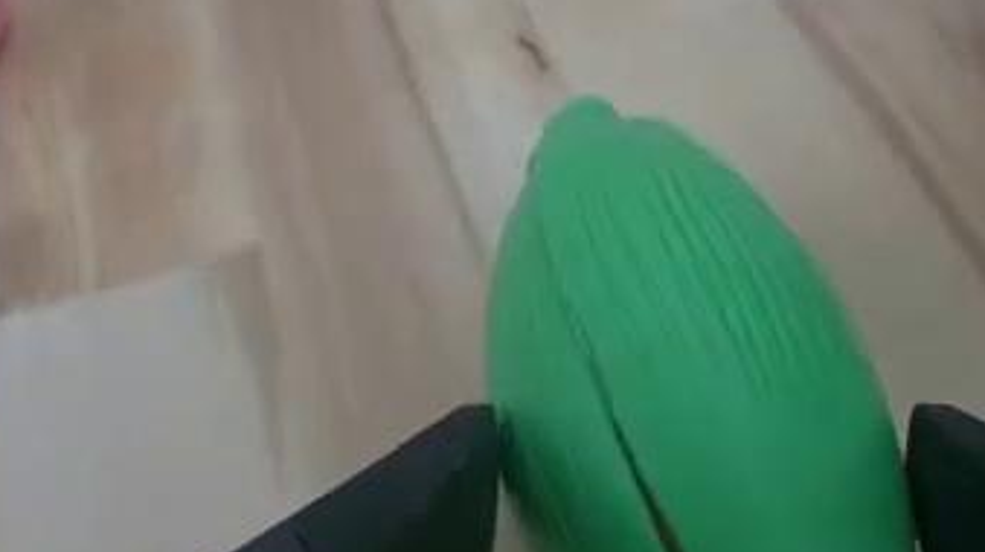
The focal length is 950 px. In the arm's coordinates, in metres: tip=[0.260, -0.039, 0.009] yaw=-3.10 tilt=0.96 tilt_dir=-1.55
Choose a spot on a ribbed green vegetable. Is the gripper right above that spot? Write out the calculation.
Ribbed green vegetable: at (687, 393)
Going straight down, the gripper lands at: (709, 441)
Offset right in the picture ≈ -0.003 m
Offset up in the picture ≈ 0.000 m
Picture right, in the arm's axes = (cos(yaw), sin(yaw)) = (cos(-3.10), sin(-3.10)) = (-0.999, -0.042)
Picture up, in the arm's axes = (-sin(yaw), cos(yaw)) = (0.042, -0.999)
Move = offset right × picture right + offset up × picture up = -0.003 × (-0.999, -0.042) + 0.000 × (0.042, -0.999) = (0.003, 0.000) m
Target = tip + move = (0.260, -0.039) + (0.003, 0.000) = (0.263, -0.039) m
Distance to move = √(0.003² + 0.000²) = 0.003 m
Lined up (within 0.02 m)? 0.003 < 0.02, so yes
